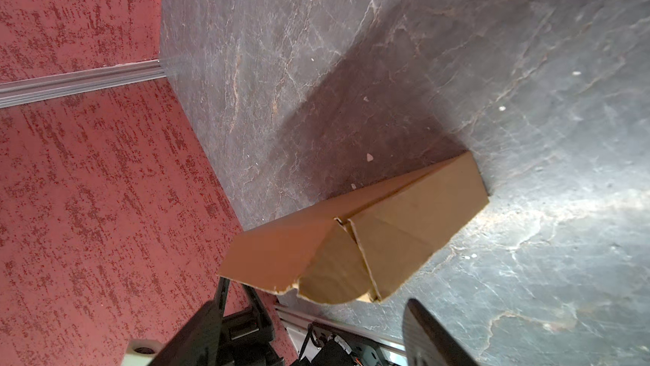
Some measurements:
- To get my fingers lined up with the cardboard seen at (344, 251), which way and how far do I move sideways (centimetres)?
- 1.9cm right
- Robot self-check: advance 1.4cm in gripper direction; still short of the cardboard seen at (344, 251)?
A: Yes
B: No
- A: Yes
